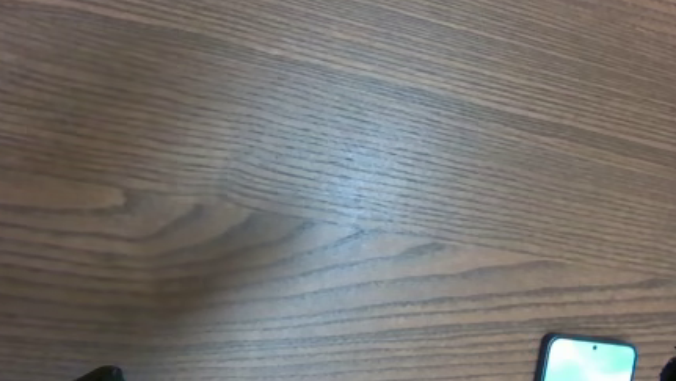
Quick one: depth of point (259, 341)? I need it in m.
About 0.296 m

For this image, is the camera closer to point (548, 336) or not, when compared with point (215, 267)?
No

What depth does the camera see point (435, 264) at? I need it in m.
About 0.318 m

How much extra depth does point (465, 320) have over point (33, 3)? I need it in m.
About 0.052 m

